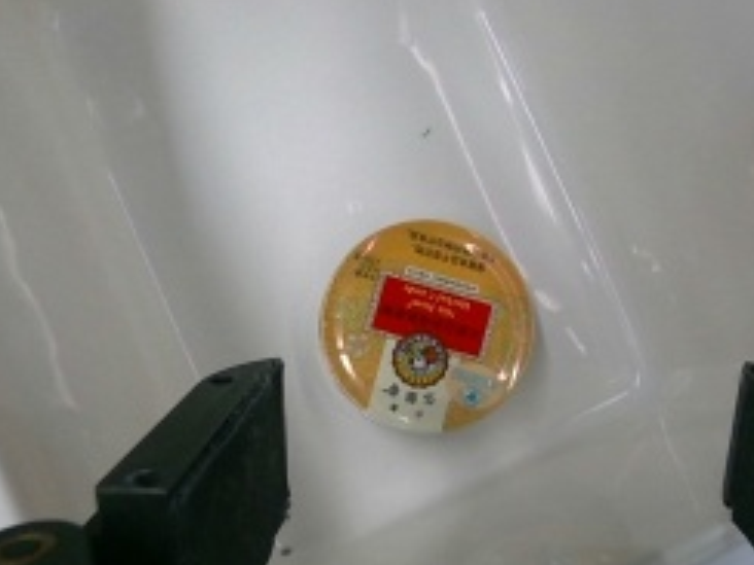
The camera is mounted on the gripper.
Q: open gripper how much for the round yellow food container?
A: My estimate is 2.6 in.
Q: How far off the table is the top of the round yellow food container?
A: Its top is 1.1 in up.
